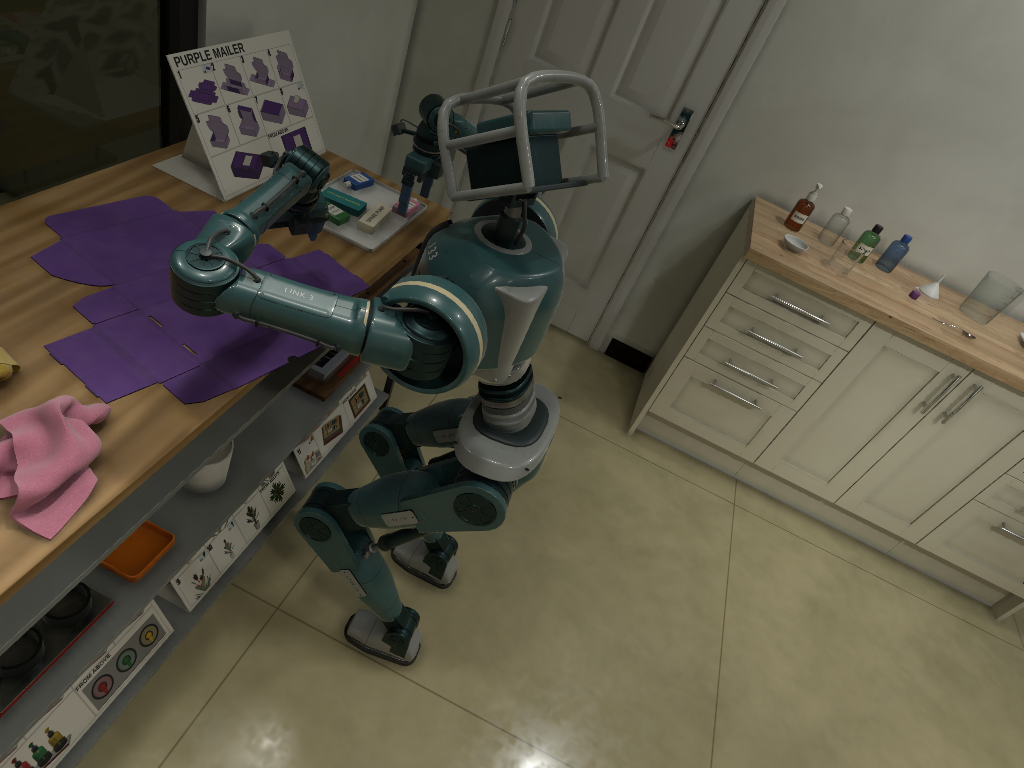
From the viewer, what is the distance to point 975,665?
7.669 feet

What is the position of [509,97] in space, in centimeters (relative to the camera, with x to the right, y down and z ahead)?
(-0.4, -46.2, 106.3)

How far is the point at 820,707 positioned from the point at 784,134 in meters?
1.871

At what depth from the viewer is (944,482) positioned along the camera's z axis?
90.93 inches

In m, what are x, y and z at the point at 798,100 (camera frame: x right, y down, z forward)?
(0.966, -0.956, 2.219)

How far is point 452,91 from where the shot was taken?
8.476 feet

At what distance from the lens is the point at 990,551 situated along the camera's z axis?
2399 millimetres

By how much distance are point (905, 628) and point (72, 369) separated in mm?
2639

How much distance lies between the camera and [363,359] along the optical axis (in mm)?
943

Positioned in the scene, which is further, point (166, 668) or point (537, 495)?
point (537, 495)

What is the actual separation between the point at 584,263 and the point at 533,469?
172.2 centimetres

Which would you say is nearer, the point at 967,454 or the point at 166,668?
the point at 166,668

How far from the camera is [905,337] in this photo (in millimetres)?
2073

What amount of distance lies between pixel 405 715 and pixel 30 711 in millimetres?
803

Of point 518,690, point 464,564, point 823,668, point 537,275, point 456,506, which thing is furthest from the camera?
point 823,668

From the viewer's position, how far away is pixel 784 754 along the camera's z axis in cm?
184.4

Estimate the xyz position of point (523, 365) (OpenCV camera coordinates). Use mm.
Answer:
(21, -34, 1217)

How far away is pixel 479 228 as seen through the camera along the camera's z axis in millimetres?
1098

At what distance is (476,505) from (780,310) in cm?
140.5

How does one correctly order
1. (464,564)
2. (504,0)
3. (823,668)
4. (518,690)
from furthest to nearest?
(504,0) → (823,668) → (464,564) → (518,690)

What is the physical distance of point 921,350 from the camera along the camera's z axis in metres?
2.079

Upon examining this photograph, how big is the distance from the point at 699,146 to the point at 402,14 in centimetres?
117.7

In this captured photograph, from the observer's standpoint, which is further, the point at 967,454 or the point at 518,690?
the point at 967,454
